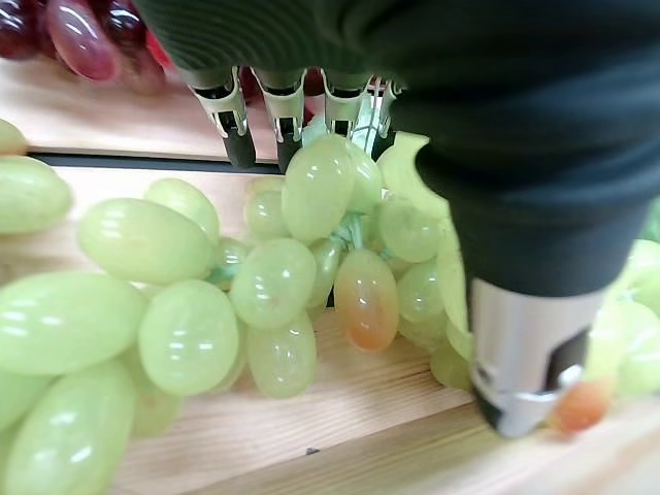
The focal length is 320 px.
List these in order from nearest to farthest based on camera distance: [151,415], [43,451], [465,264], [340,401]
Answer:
[465,264]
[43,451]
[151,415]
[340,401]

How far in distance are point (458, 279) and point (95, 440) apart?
132 millimetres

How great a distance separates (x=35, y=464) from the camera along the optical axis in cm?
9.5

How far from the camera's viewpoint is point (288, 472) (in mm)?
152

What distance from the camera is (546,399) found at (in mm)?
75

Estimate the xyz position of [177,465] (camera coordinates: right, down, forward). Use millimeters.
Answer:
(-73, 92, 149)

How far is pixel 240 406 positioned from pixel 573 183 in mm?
161

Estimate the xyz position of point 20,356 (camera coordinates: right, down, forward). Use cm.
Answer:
(-9.4, 2.7, 9.6)

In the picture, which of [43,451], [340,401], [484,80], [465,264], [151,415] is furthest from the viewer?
[340,401]

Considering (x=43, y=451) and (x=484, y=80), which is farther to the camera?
(x=43, y=451)

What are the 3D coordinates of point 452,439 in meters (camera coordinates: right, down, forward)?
(0.060, 0.091, 0.170)

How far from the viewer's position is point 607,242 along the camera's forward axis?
55mm

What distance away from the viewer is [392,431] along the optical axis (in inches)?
6.86

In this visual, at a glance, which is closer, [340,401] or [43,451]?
[43,451]

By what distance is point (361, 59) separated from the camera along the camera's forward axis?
66 millimetres

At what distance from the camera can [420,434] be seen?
17.3 cm

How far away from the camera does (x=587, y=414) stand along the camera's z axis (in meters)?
0.13

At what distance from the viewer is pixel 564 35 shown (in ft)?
0.13

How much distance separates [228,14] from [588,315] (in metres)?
0.09

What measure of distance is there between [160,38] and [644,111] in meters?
0.10

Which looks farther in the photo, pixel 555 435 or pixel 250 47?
pixel 555 435
